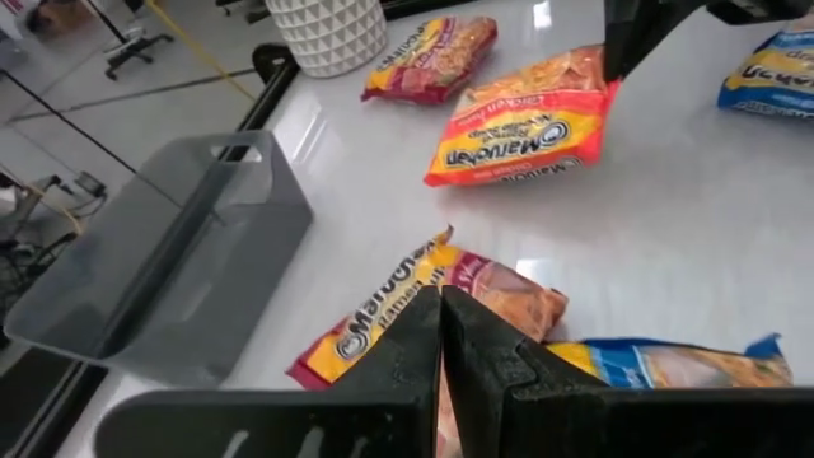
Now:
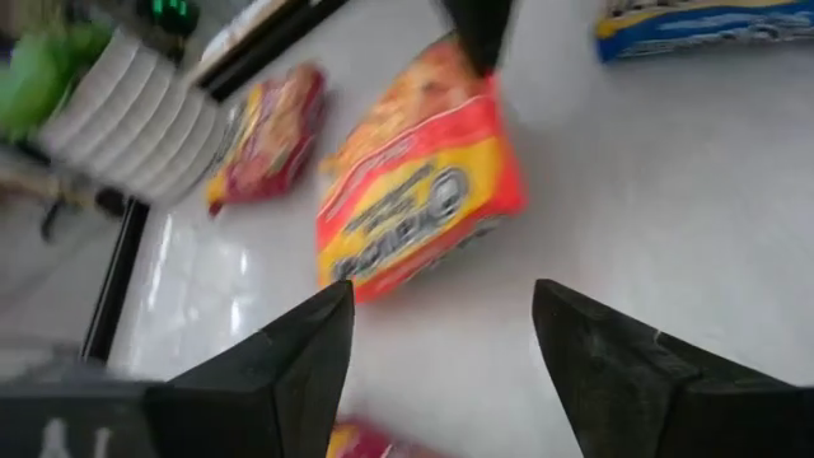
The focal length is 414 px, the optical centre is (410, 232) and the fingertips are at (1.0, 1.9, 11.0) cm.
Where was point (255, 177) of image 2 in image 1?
[422, 83]
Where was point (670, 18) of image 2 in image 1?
[781, 91]
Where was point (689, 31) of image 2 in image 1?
[790, 105]
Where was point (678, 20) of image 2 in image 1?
[785, 95]
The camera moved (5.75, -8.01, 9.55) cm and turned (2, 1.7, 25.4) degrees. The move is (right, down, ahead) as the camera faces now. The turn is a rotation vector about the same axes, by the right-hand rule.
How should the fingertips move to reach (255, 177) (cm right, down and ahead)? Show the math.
Match in image 1: (422, 83)
Lens distortion: small
Without the rotation = (422, 83) rotated by (-2, -1.7, -25.4) degrees = (349, 110)
Disparity in x = 349 − 255 = 94 px
Pixels from centre = 349 − 410 = -61 px
Depth = (focal length × move right − pixels from centre × move ahead) / disparity = (414 × 5.75 − (-61) × 9.55) / 94 = (2380.5 − (-582.55)) / 94 = 2963.05 / 94 = 31.5 cm
Right of the camera = (x − centre x) × depth / focal length = (255 − 410) × 31.5 / 414 = -11.8 cm
Down from the camera = (y − centre y) × depth / focal length = (177 − 232) × 31.5 / 414 = -4.2 cm
From the fingertips = (right, down, depth) − fingertips = (-11.8, -4.2, 31.5) − (1.0, 1.9, 11.0) = (-12.8, -6.1, 20.5) cm
Between the fingers? no
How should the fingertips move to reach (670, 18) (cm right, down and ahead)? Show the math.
Match in image 1: (781, 91)
Lens distortion: small
Without the rotation = (781, 91) rotated by (-2, -1.7, -25.4) degrees = (665, -27)
Disparity in y = -27 − 18 = -45 px
Pixels from centre = -27 − 232 = -259 px
Depth = (focal length × move down − pixels from centre × move ahead) / disparity = (414 × (-8.01) − (-259) × 9.55) / (-45) = (-3316.14 − (-2473.45)) / (-45) = -842.69 / (-45) = 18.7 cm
Right of the camera ≈ 12.0 cm
Down from the camera ≈ -9.8 cm
From the fingertips = (right, down, depth) − fingertips = (12.0, -9.8, 18.7) − (1.0, 1.9, 11.0) = (11.0, -11.7, 7.7) cm
Between the fingers? no
